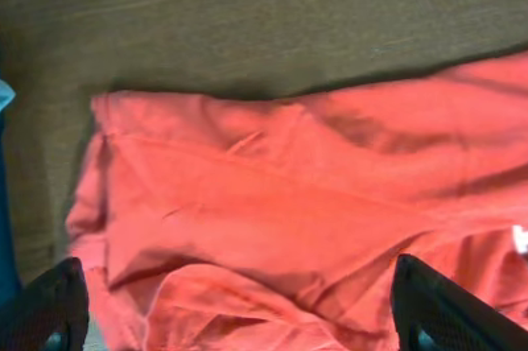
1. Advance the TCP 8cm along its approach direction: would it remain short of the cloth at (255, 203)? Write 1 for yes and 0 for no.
1
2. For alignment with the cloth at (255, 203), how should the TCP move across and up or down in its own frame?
0.8cm to the right and 9.7cm down
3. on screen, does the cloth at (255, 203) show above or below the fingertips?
above
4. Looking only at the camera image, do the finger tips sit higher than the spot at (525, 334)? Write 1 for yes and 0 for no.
1
